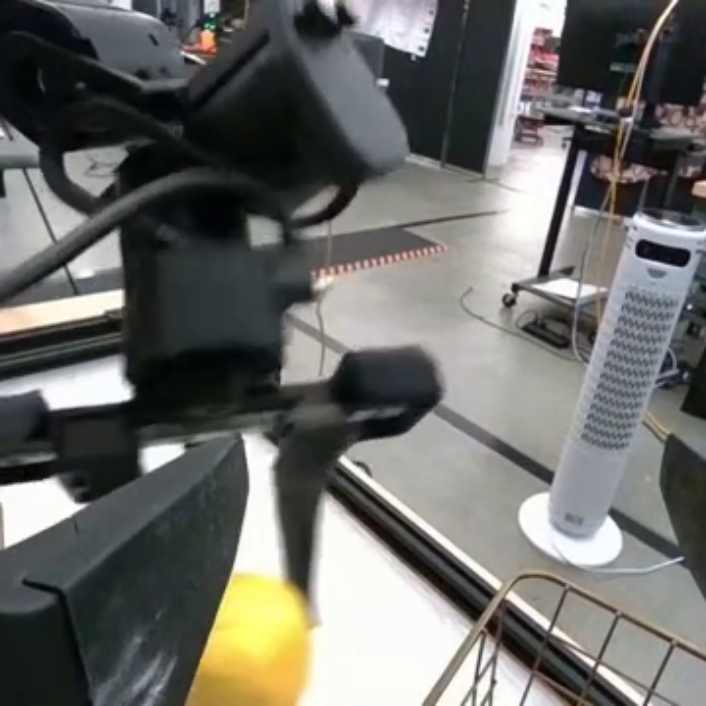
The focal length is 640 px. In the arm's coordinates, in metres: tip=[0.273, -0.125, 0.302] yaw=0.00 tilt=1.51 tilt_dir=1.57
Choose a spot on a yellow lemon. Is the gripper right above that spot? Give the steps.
Yellow lemon: at (255, 659)
Where the gripper would land: below the picture
Offset right in the picture: about -0.045 m
Offset up in the picture: about 0.067 m
Picture right, in the arm's axes = (cos(yaw), sin(yaw)) = (cos(0.00), sin(0.00)) = (1.000, 0.000)
Picture up, in the arm's axes = (-sin(yaw), cos(yaw)) = (0.000, 1.000)
Move = offset right * picture right + offset up * picture up = -0.045 * (1.000, 0.000) + 0.067 * (0.000, 1.000) = (-0.045, 0.067) m
Goal = tip + move = (0.273, -0.125) + (-0.045, 0.067) = (0.228, -0.058) m
Distance to move = sqrt((-0.045)^2 + 0.067^2) = 0.081 m
Lined up (within 0.02 m)? 0.081 >= 0.02, so no
